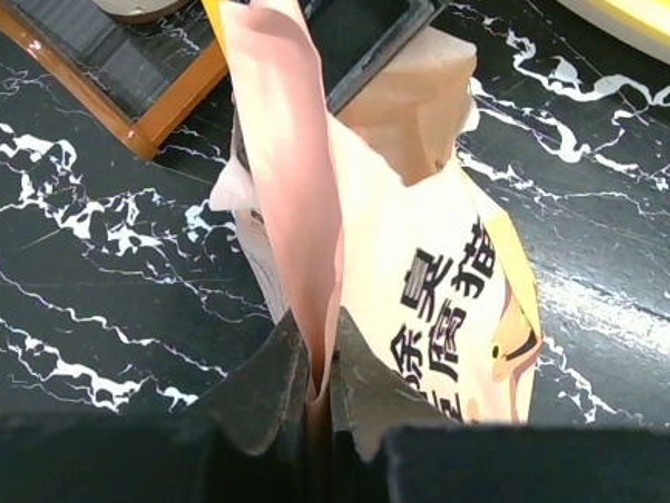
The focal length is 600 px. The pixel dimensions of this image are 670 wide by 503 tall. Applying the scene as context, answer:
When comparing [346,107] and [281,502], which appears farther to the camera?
[346,107]

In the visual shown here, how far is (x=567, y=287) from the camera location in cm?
37.4

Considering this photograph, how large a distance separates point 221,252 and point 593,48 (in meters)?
0.28

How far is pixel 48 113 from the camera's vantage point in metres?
0.43

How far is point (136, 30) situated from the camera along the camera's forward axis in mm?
423

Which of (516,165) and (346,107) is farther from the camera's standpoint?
(516,165)

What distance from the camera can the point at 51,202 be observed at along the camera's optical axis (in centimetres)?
42.2

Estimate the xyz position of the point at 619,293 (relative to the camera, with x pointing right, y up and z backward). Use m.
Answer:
(0.175, -0.026, -0.370)

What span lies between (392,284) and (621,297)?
0.25 metres

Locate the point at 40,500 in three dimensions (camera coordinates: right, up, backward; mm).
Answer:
(-15, -13, -31)

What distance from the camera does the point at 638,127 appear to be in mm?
377

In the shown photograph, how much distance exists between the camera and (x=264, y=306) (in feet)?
1.30

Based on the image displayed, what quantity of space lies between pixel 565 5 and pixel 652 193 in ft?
0.42

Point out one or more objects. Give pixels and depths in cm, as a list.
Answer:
- peach-orange bag [448,283]: 21.2 cm

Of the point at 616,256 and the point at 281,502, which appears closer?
the point at 281,502

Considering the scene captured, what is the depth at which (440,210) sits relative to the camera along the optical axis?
0.21 metres

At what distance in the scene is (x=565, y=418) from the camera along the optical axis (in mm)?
368

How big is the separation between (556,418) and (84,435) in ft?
1.24
